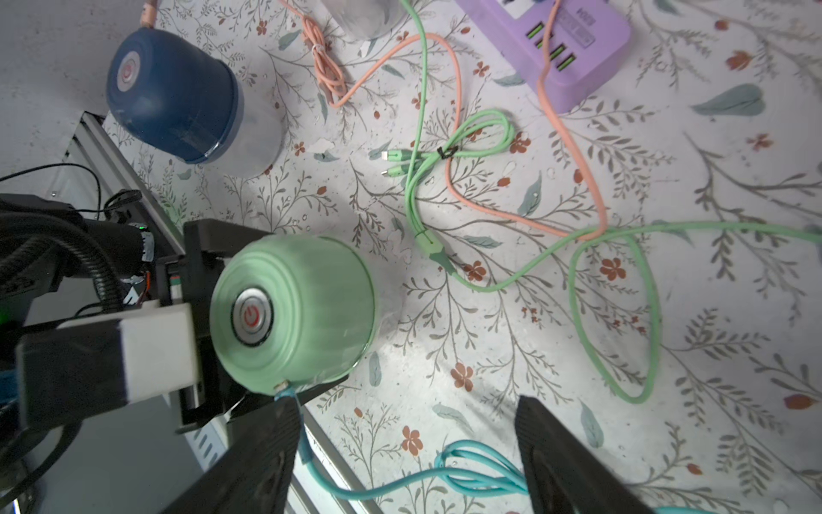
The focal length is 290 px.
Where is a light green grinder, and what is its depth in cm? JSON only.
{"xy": [295, 295], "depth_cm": 13.1}
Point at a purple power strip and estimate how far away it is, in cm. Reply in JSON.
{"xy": [589, 41], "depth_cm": 17.9}
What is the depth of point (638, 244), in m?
0.185
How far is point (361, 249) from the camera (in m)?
0.259
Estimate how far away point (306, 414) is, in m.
0.263
